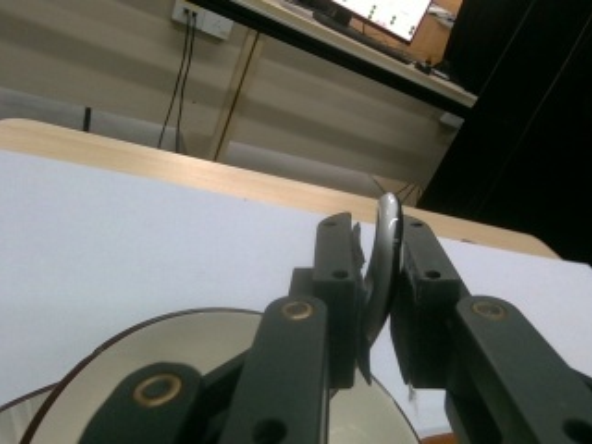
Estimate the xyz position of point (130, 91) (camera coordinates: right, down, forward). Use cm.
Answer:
(-50.1, -39.8, 126.9)

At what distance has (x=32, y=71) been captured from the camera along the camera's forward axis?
115.6cm

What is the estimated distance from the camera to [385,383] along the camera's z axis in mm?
248

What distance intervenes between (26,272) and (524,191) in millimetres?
1564

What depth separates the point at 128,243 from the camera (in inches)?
10.51

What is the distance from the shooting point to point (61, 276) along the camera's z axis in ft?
0.746

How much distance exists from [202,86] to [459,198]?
3.282 feet

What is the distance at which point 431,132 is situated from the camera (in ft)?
5.862

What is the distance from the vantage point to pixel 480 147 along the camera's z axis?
4.469ft

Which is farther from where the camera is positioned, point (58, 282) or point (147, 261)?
point (147, 261)

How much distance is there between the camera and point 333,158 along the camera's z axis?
171.0 cm

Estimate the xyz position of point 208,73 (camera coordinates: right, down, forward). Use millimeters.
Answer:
(-279, -479, 1319)

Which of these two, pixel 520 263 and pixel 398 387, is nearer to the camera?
pixel 398 387

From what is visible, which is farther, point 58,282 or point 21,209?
point 21,209

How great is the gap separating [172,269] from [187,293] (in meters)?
0.022

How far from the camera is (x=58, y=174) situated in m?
0.296

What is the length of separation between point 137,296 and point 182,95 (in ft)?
3.992

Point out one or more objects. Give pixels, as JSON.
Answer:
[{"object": "white spoon", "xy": [383, 254]}]
